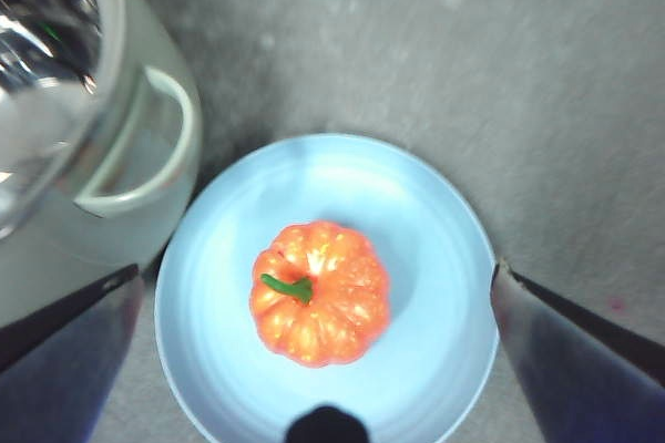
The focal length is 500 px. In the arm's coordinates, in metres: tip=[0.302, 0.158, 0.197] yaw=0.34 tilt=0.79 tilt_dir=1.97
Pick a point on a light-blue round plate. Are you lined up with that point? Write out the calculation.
Light-blue round plate: pixel (421, 205)
Where the gripper would land if it went straight down: (331, 338)
Error right in the picture ≈ 0.058 m
Error up in the picture ≈ 0.087 m
Picture right, in the arm's axes = (cos(yaw), sin(yaw)) = (cos(0.34), sin(0.34)) = (0.943, 0.333)
Picture up, in the arm's axes = (-sin(yaw), cos(yaw)) = (-0.333, 0.943)
Move = error right × picture right + error up × picture up = 0.058 × (0.943, 0.333) + 0.087 × (-0.333, 0.943) = (0.026, 0.101) m
Target = tip + move = (0.302, 0.158) + (0.026, 0.101) = (0.328, 0.259) m
Length of the move = √(0.026² + 0.101²) = 0.104 m
Lined up (within 0.02 m)? 0.104 ≥ 0.02, so no
